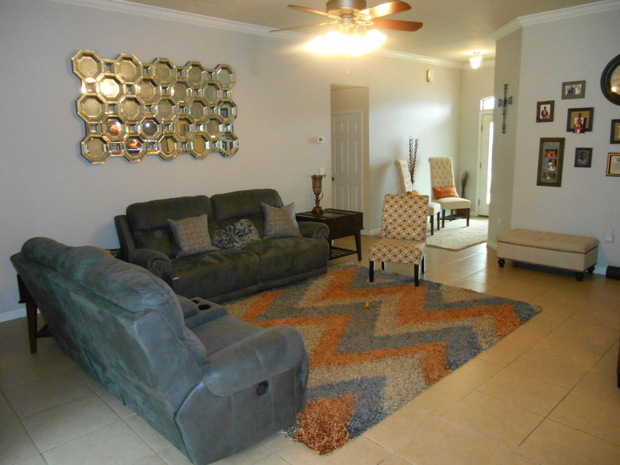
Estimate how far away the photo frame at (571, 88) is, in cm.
538.1
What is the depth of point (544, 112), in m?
5.621
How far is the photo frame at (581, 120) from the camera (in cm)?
525.6
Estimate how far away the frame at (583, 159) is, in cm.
544.3
